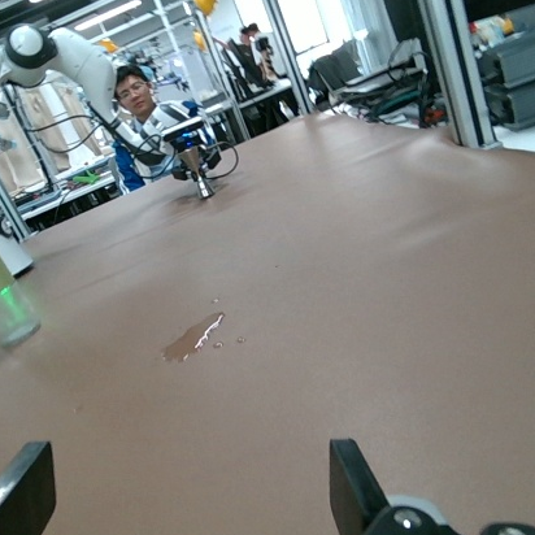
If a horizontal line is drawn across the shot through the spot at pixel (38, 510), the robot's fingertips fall above it.
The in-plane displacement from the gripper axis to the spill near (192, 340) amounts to 0.02m left and 0.07m down.
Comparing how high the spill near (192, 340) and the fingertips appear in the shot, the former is higher.
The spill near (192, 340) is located 0.39m from the end effector's fingertips.
